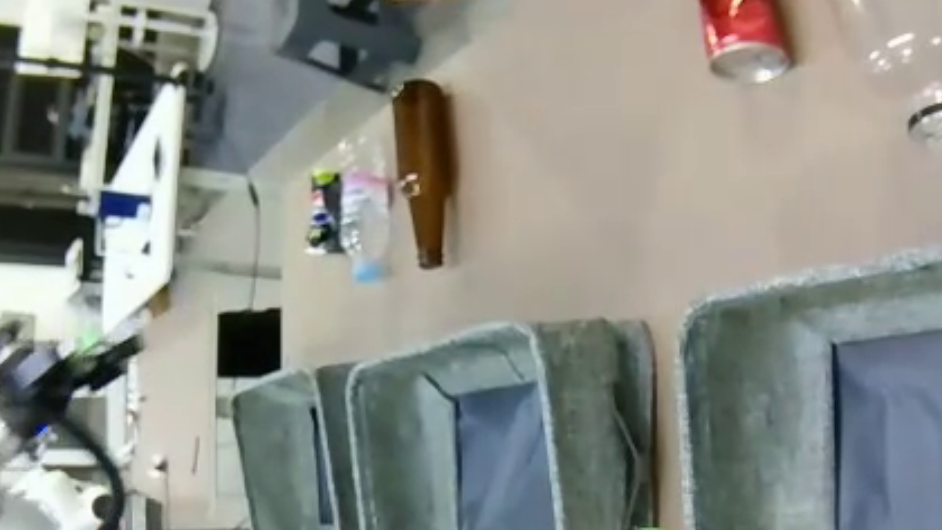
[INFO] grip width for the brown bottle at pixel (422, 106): 0.053m.
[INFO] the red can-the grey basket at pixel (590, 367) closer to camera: The red can.
